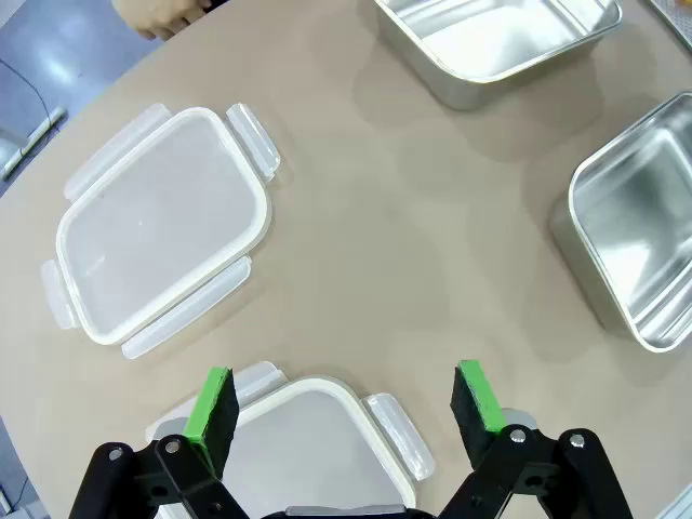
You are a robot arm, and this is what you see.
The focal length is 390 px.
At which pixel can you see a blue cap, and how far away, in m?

I don't see any blue cap in this image.

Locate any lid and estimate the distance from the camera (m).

(315, 443), 0.242 m

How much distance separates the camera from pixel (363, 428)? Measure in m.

In camera coordinates, pixel (363, 428) has a depth of 0.238 m.

